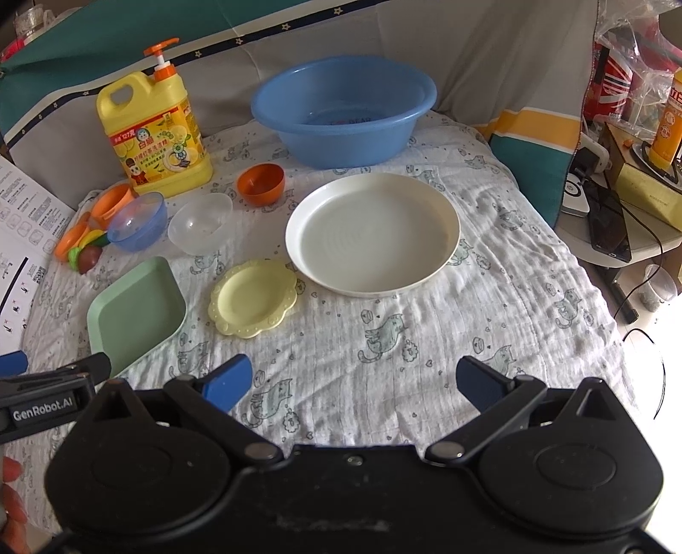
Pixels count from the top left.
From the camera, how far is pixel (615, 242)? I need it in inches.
14.2 inches
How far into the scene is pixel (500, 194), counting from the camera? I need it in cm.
38.4 centimeters
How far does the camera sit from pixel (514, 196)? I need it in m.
0.386 meters
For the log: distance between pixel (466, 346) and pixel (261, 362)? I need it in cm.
18.2 centimeters
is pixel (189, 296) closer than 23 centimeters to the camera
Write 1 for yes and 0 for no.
0
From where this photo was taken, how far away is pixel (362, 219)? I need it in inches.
14.6 inches
